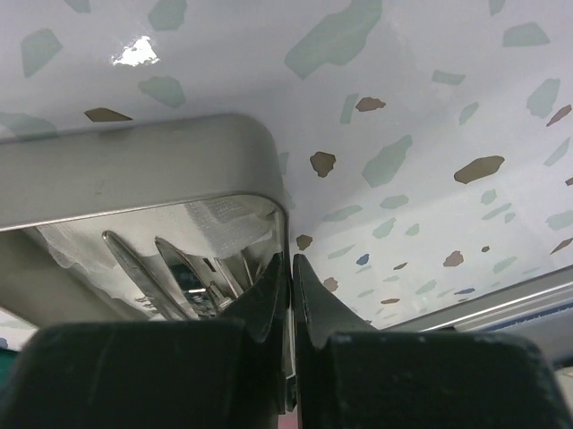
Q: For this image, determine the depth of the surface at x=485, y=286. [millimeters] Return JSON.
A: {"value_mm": 250}
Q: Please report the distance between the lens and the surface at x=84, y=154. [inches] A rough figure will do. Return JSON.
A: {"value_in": 4}
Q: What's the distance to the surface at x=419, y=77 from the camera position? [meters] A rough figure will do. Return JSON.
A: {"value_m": 0.10}
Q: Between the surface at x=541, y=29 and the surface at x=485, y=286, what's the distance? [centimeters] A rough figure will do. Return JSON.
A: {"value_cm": 20}
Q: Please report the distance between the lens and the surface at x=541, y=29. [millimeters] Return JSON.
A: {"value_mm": 93}
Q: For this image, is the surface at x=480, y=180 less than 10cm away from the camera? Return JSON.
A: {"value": false}
